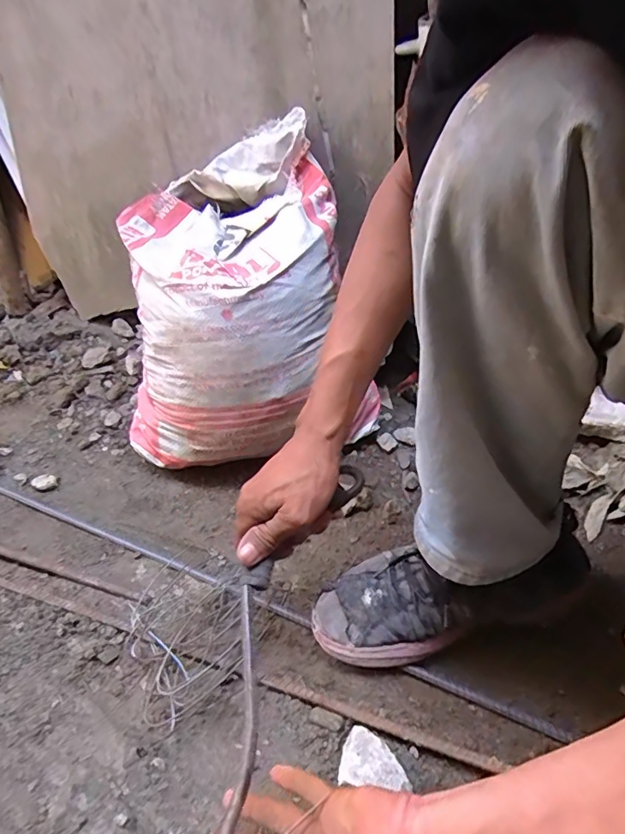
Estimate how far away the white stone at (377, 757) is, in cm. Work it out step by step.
Edge pixels: (337, 780), (409, 780)
Real size ≈ 5.9 cm
Size in pixels = 409 - 337 = 72 px
Focal length ≈ 500 px
Distance from the camera = focal length * real size / size in pixels = 500 * 5.9 / 72 = 41.0 cm
